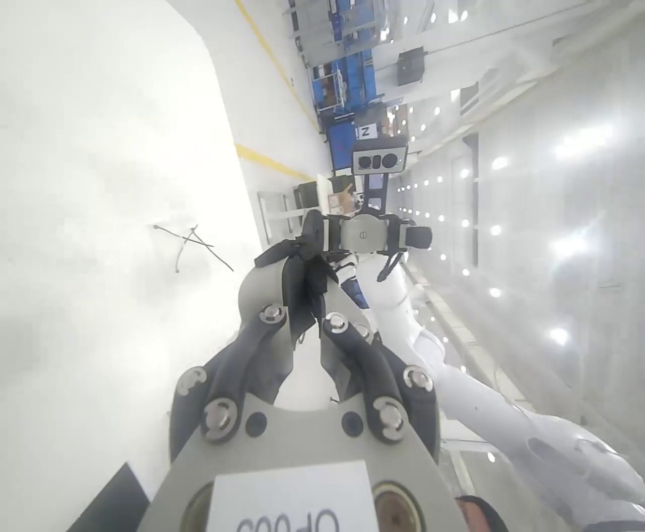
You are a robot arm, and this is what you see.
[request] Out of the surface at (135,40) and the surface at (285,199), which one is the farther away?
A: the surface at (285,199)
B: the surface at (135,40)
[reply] A
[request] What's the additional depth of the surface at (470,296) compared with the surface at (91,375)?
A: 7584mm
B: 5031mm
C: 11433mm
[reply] B
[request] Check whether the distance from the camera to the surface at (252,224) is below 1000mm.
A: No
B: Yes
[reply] B
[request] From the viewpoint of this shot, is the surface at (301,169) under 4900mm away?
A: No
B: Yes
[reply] B
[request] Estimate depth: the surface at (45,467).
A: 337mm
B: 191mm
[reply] B
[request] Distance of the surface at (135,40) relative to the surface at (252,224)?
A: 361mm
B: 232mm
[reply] A
